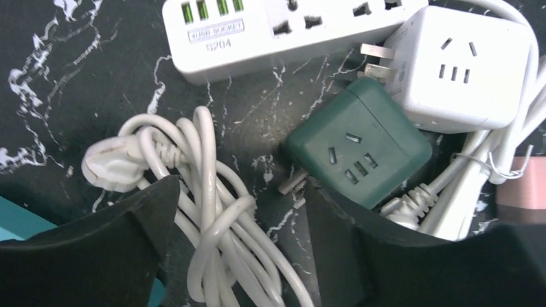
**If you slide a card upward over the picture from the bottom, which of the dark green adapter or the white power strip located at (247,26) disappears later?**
the white power strip

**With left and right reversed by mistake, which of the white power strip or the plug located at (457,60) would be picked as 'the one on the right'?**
the white power strip

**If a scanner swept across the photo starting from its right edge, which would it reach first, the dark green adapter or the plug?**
the plug

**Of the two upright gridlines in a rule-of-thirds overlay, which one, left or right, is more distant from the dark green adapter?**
left

